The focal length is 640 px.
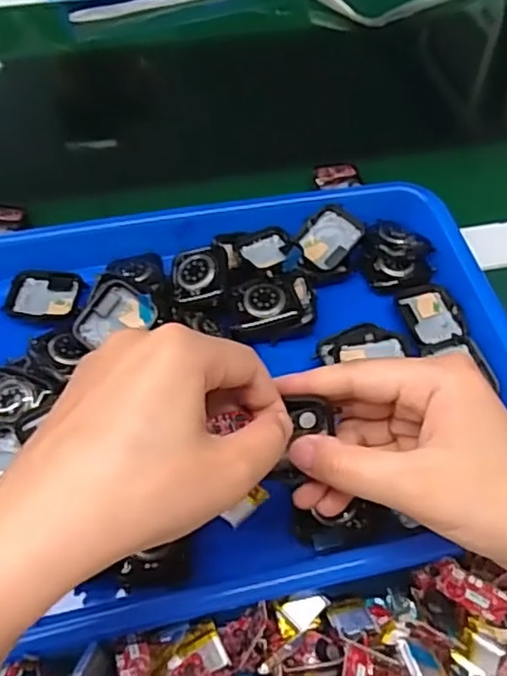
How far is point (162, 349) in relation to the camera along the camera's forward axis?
0.222 metres

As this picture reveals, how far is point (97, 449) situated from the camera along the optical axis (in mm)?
202

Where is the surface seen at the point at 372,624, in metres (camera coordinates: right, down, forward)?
(0.055, 0.132, 0.300)

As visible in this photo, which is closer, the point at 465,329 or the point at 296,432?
the point at 296,432

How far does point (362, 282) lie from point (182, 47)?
1510 mm

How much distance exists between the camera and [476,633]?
0.292 metres

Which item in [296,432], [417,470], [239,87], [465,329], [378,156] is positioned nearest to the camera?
[417,470]

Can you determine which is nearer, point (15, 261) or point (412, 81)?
point (15, 261)

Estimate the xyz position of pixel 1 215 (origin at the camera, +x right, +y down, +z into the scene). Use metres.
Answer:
(-0.181, -0.088, 0.464)

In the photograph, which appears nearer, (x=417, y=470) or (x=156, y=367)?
(x=156, y=367)

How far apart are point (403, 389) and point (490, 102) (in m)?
1.742

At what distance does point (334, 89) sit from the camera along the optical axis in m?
2.050

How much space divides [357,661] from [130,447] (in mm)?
144

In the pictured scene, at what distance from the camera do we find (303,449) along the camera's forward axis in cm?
27.4

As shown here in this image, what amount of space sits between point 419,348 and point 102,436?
0.220 m

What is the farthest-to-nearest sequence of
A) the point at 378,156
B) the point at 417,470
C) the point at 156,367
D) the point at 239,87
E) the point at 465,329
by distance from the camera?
the point at 378,156, the point at 239,87, the point at 465,329, the point at 417,470, the point at 156,367

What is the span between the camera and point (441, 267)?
16.17 inches

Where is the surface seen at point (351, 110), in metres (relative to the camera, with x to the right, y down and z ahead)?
(0.326, -0.757, 2.105)

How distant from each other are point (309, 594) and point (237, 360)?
0.410 ft

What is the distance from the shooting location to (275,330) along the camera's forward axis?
0.381 metres

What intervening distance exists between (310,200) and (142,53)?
1.408 meters

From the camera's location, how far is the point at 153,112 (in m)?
1.743

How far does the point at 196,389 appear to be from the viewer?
8.84 inches
